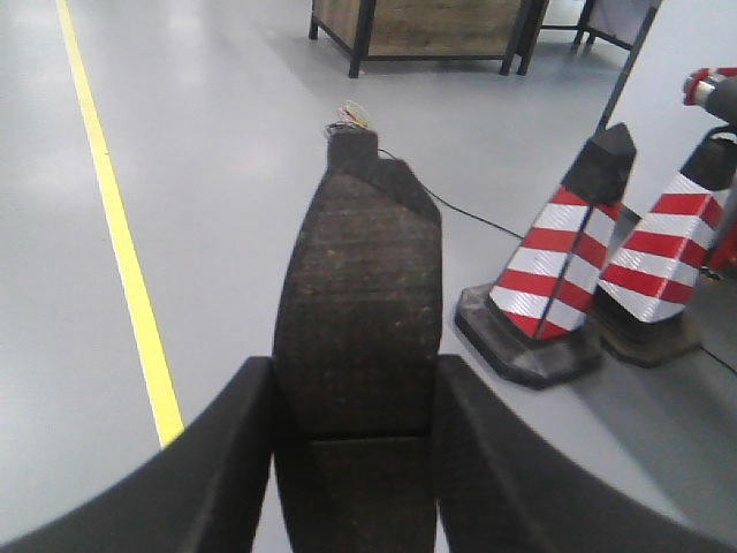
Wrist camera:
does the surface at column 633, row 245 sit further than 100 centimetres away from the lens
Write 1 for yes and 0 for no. 1
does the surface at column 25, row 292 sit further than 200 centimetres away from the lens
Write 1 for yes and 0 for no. 0
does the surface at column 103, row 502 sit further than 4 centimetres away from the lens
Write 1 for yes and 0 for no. 1
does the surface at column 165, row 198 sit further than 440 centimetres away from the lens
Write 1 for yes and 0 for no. 0
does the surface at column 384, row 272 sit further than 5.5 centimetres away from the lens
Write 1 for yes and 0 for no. 1
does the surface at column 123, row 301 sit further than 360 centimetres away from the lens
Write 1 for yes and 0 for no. 0
